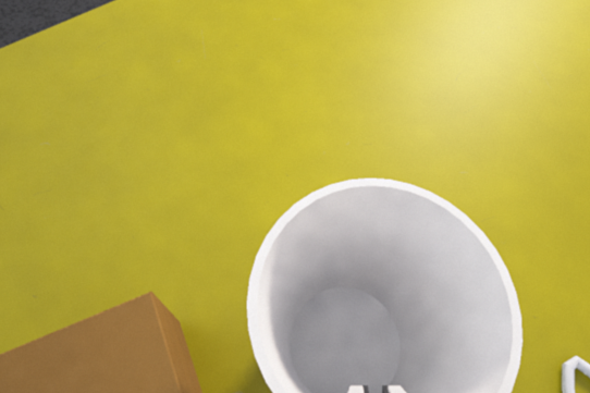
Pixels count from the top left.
Distance between end-effector fingertips and the cube seen at 98,378?
About 9.5 centimetres.

Where is the cup seen at 383,308 left-right relative to the gripper fingers, and how far?
Probably 1.7 centimetres to the right.

My fingers vs pixel 157,342: how far apart, left to right?
It comes to 7.5 centimetres to the left.

Measure how far pixel 324,120 is from the gripper's fingertips.
Something like 19.3 centimetres.

Pixel 369,371 within 4.8 centimetres of the fingers' ends?
no

How far must I push the gripper forward so the fingertips line up with the cup seen at 383,308?
9.8 centimetres ahead.

